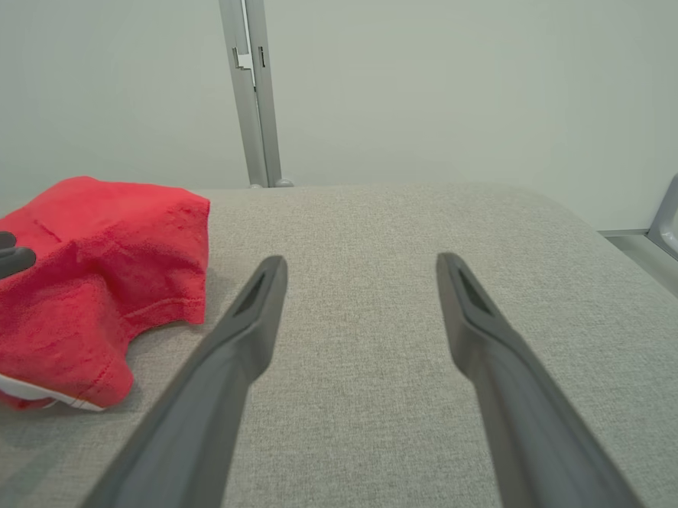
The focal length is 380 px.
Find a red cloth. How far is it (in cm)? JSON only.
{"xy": [47, 325], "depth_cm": 18.6}
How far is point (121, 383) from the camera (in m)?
0.203
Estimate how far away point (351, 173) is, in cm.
78.2
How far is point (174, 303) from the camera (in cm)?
24.7
